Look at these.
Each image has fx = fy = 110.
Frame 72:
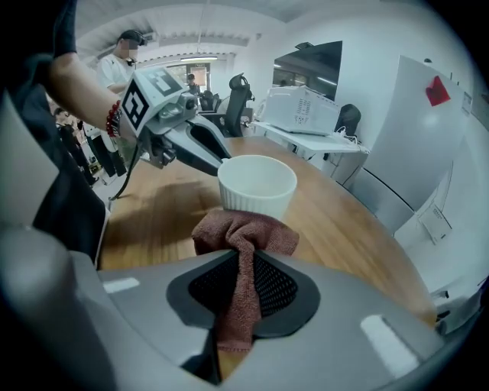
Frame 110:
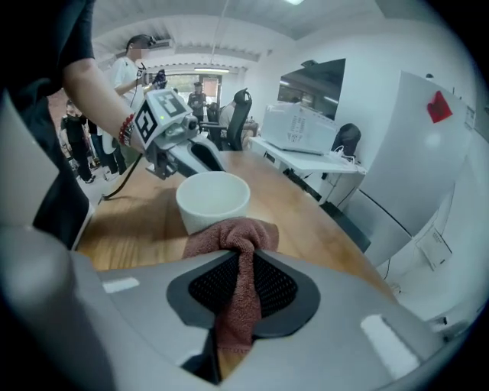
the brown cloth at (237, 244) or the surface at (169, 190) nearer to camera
brown cloth at (237, 244)
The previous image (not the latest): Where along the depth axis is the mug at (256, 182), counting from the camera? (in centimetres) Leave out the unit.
15.8
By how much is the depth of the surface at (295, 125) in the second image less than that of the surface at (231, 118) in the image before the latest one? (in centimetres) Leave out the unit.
70.4
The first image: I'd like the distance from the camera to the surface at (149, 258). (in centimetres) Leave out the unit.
12.8
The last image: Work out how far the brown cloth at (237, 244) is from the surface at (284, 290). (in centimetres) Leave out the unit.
5.5
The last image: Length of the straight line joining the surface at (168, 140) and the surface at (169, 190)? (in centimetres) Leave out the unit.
16.2
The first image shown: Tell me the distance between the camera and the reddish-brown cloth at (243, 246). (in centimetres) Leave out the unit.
10.4
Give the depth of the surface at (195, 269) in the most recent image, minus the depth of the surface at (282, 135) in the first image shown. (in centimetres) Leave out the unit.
-53.6
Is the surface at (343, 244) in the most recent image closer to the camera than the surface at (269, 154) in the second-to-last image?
Yes
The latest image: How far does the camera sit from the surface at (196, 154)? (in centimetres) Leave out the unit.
22.4
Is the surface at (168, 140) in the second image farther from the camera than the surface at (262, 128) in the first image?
No
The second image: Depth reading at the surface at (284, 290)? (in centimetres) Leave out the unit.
6.2
